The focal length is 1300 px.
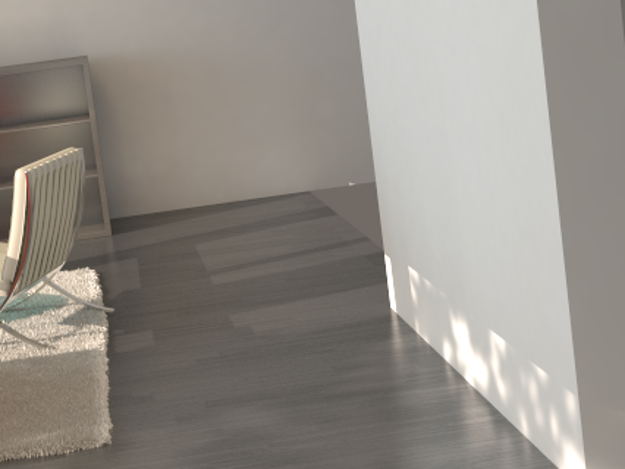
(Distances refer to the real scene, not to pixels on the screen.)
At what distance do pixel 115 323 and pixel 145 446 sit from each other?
1.76m

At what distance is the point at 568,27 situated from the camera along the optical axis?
343 cm

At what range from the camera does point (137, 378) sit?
5164 mm

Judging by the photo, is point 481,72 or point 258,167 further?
point 258,167

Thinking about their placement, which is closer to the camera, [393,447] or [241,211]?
[393,447]

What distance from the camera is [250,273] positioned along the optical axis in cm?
683

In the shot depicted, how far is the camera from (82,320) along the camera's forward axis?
6.05 meters

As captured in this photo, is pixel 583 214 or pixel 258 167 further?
pixel 258 167

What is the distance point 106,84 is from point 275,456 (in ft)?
17.0

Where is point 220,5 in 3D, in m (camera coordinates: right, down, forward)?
(-0.63, -1.59, 8.93)

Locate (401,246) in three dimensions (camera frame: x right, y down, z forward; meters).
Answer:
(0.36, 0.05, 5.44)

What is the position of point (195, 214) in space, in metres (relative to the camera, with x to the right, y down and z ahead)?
(-0.79, -0.13, 8.82)

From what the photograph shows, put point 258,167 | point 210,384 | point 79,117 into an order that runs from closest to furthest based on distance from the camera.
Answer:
point 210,384
point 79,117
point 258,167

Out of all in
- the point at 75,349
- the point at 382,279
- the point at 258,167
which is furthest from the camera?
the point at 258,167

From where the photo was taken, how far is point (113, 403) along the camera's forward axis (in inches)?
192

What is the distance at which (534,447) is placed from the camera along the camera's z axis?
405 cm

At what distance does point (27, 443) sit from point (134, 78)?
15.8 ft

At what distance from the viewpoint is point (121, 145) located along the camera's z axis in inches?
353

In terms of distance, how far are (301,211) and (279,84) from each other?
1.11 meters

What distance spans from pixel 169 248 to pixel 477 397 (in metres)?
3.52

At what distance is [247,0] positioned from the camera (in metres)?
8.95

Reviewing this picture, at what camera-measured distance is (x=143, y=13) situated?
8.84m

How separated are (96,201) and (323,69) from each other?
6.04 feet
